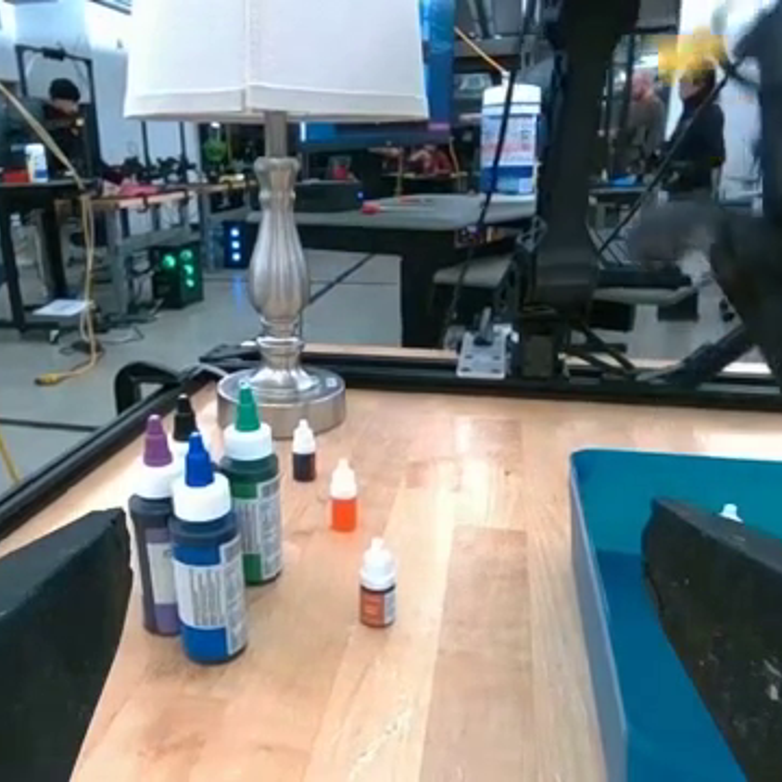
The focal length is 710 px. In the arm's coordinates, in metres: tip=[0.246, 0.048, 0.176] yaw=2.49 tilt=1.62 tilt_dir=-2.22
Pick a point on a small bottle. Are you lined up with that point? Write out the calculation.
Small bottle: at (381, 568)
Spot straight below the gripper: below the image
Error right in the image ≈ 0.021 m
Error up in the image ≈ 0.240 m
Image right, in the arm's axes = (cos(yaw), sin(yaw)) = (cos(2.49), sin(2.49)) = (-0.795, 0.606)
Image up, in the arm's axes = (-sin(yaw), cos(yaw)) = (-0.606, -0.795)
Move = error right · image right + error up · image up = 0.021 · (-0.795, 0.606) + 0.240 · (-0.606, -0.795) = (-0.162, -0.178) m
Target = tip + move = (0.246, 0.048) + (-0.162, -0.178) = (0.084, -0.130) m
Length of the move = √((-0.162)² + (-0.178)²) = 0.241 m
Lined up (within 0.02 m)? 0.241 ≥ 0.02, so no
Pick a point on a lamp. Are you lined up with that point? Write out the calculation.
Lamp: at (235, 61)
Spot straight below the gripper: below the image
Error right in the image ≈ -0.063 m
Error up in the image ≈ 0.416 m
Image right, in the arm's axes = (cos(yaw), sin(yaw)) = (cos(2.49), sin(2.49)) = (-0.795, 0.606)
Image up, in the arm's axes = (-sin(yaw), cos(yaw)) = (-0.606, -0.795)
Move = error right · image right + error up · image up = -0.063 · (-0.795, 0.606) + 0.416 · (-0.606, -0.795) = (-0.202, -0.369) m
Target = tip + move = (0.246, 0.048) + (-0.202, -0.369) = (0.044, -0.321) m
Length of the move = √((-0.202)² + (-0.369)²) = 0.421 m
Lined up (within 0.02 m)? 0.421 ≥ 0.02, so no
